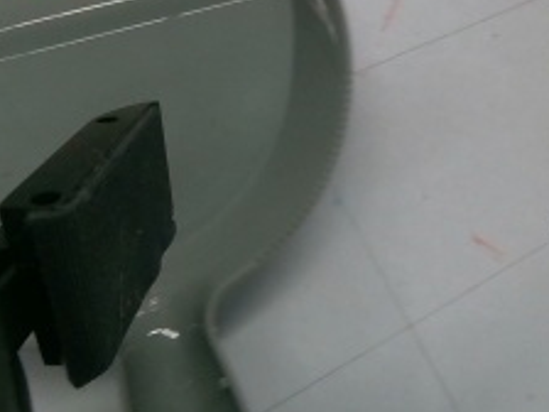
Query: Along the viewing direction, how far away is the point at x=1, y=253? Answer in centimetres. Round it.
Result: It's 8 centimetres away.
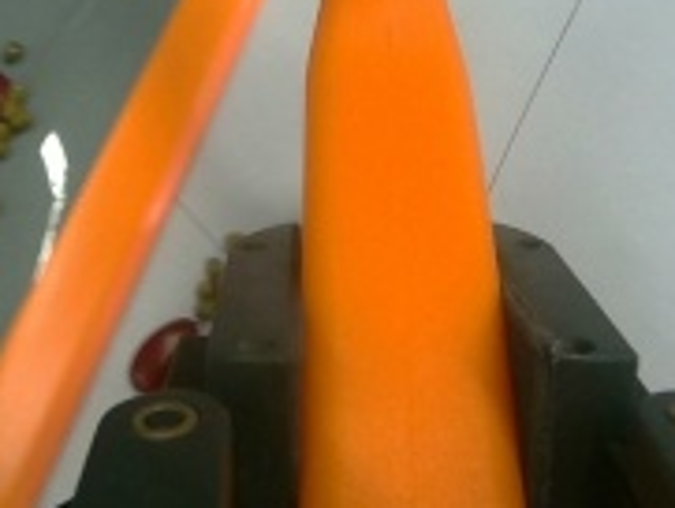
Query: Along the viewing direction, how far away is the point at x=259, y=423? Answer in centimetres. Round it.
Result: It's 8 centimetres away.
